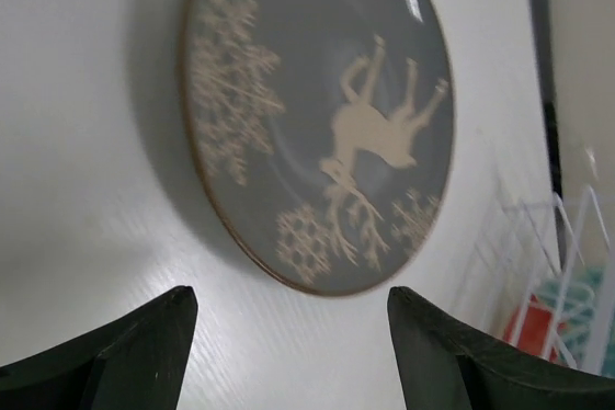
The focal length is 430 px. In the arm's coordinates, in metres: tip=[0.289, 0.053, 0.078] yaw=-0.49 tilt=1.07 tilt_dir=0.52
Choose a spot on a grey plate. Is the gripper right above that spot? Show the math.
Grey plate: pixel (319, 104)
Going straight down, the gripper lands at: (192, 277)
Offset right in the picture ≈ 0.071 m
Offset up in the picture ≈ 0.090 m
Picture right, in the arm's axes = (cos(yaw), sin(yaw)) = (cos(-0.49), sin(-0.49)) = (0.882, -0.471)
Picture up, in the arm's axes = (-sin(yaw), cos(yaw)) = (0.471, 0.882)
Move = offset right * picture right + offset up * picture up = 0.071 * (0.882, -0.471) + 0.090 * (0.471, 0.882) = (0.105, 0.046) m
New position = tip + move = (0.289, 0.053) + (0.105, 0.046) = (0.394, 0.099) m
Distance to move = sqrt(0.105^2 + 0.046^2) = 0.115 m
Lined up (within 0.02 m)? 0.115 >= 0.02, so no
